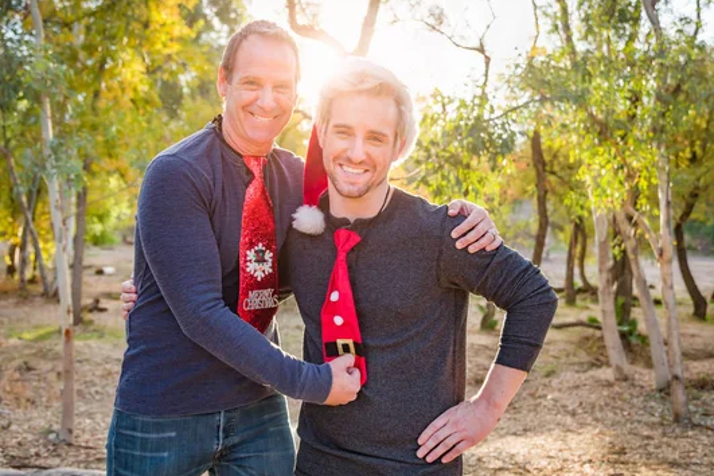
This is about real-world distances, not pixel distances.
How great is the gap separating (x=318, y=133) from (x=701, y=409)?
28.8ft

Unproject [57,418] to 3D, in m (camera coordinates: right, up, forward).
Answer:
(-3.54, -2.14, 8.25)

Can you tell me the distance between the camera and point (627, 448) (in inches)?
295

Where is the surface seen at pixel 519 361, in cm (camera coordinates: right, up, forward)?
(47, -36, 205)

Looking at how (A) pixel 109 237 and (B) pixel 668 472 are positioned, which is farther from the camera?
(A) pixel 109 237

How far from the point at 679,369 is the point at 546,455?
2351mm

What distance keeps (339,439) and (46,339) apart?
1325 cm

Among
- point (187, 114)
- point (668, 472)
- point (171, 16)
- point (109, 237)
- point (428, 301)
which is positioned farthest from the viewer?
point (109, 237)

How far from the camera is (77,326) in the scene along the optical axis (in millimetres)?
15746

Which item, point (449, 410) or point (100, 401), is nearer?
point (449, 410)

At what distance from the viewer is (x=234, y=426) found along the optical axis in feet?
7.38

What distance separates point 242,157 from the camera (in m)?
2.32

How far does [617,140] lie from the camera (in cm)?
716

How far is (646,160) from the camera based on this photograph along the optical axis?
276 inches

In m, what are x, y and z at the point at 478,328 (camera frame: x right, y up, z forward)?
(3.19, -2.40, 18.61)

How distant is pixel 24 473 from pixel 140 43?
4.74 metres

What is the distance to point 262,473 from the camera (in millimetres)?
2289

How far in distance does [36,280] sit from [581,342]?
19.7m

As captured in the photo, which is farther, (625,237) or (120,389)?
(625,237)

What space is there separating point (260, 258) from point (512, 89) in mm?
4888

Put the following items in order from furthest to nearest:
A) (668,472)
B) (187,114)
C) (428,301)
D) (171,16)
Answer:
(187,114) > (171,16) > (668,472) > (428,301)

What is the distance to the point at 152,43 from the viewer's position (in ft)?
26.6

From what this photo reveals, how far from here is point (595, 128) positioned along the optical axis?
699 centimetres
